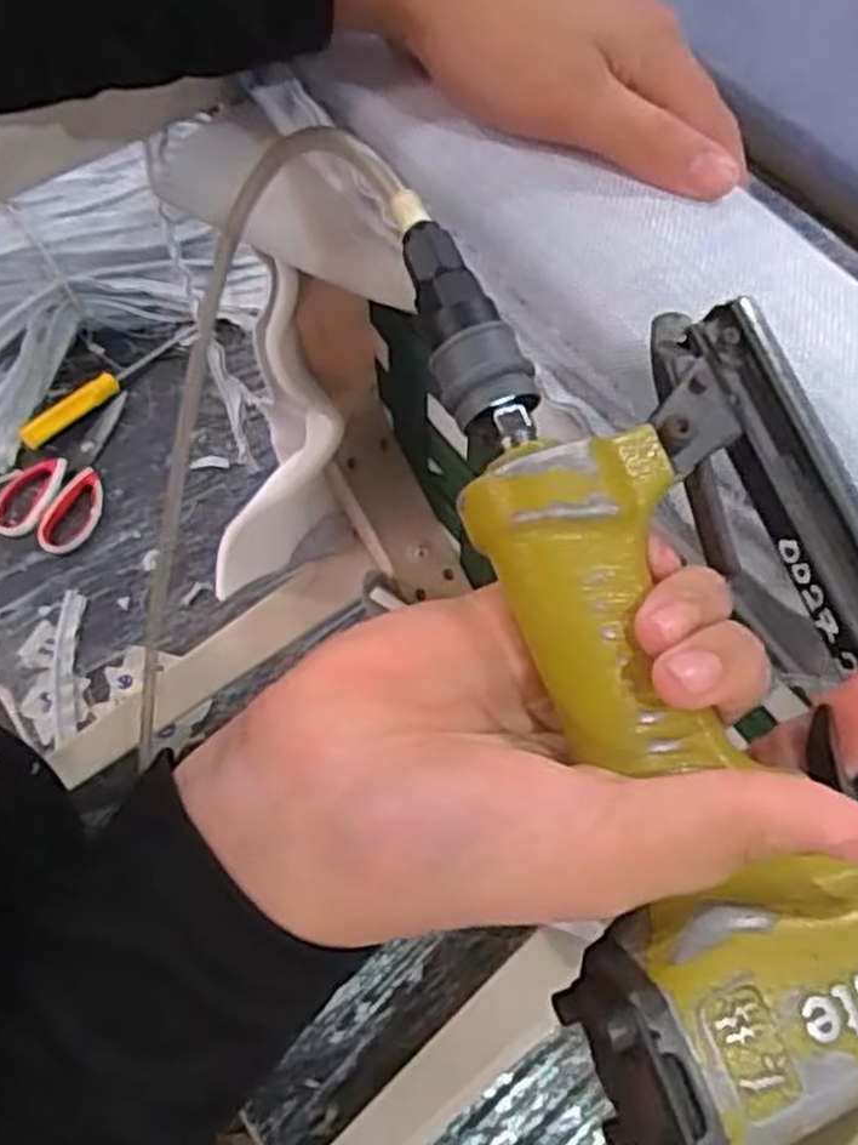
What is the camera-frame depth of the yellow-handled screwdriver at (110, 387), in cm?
99.9
